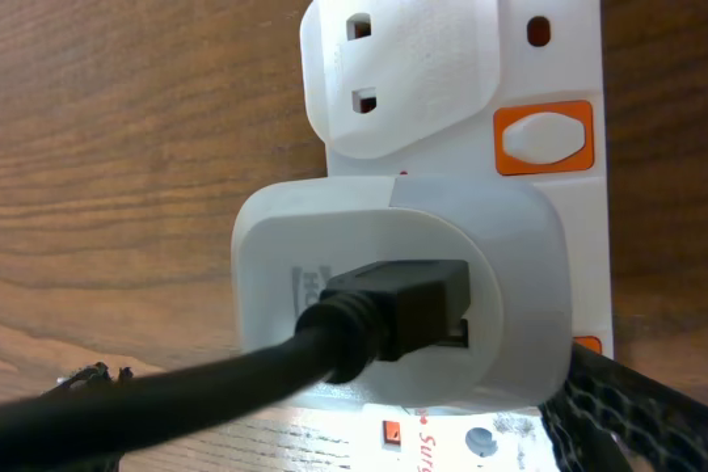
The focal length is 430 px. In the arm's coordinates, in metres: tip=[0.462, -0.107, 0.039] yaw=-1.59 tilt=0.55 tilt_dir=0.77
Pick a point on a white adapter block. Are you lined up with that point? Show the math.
White adapter block: at (320, 227)
Where the gripper would land: (371, 332)
Gap right in the image ≈ 0.007 m (measured in the arm's xy plane; from this camera angle, the point appears left of the landing spot)
Gap up in the image ≈ 0.037 m
Image right, in the arm's axes = (cos(yaw), sin(yaw)) = (cos(-1.59), sin(-1.59)) = (-0.019, -1.000)
Image up, in the arm's axes = (-sin(yaw), cos(yaw)) = (1.000, -0.019)
Move = gap right × image right + gap up × image up = 0.007 × (-0.019, -1.000) + 0.037 × (1.000, -0.019) = (0.037, -0.008) m
Goal = tip + move = (0.462, -0.107) + (0.037, -0.008) = (0.499, -0.115) m
Length of the move = √(0.037² + (-0.008)²) = 0.038 m
Lined up (within 0.02 m)? 0.038 ≥ 0.02, so no
